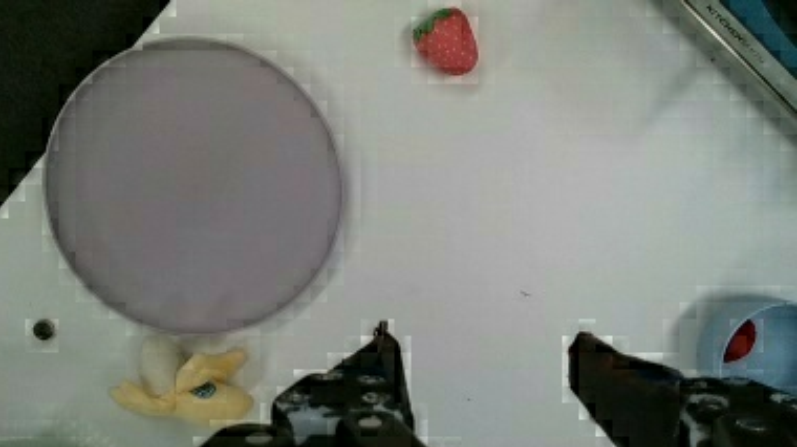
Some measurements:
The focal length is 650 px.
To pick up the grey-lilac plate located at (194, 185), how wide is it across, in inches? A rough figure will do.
Roughly 9 inches.

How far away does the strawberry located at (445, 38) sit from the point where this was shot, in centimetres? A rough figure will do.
Roughly 50 centimetres.

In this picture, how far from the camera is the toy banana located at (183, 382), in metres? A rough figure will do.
Roughly 0.50 metres.

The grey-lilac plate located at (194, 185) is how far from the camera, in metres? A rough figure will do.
Roughly 0.49 metres.

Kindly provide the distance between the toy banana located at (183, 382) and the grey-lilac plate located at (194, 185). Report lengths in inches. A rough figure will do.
Roughly 6 inches.

